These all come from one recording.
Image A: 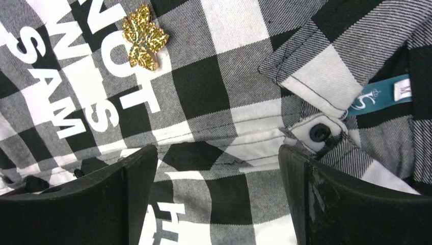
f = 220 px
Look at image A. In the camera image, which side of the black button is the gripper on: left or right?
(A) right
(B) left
(B) left
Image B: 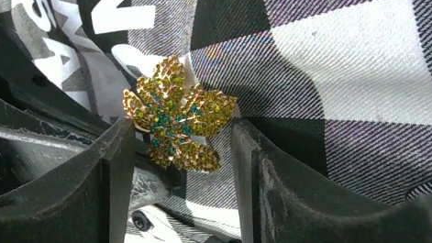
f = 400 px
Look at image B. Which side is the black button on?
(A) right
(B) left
(B) left
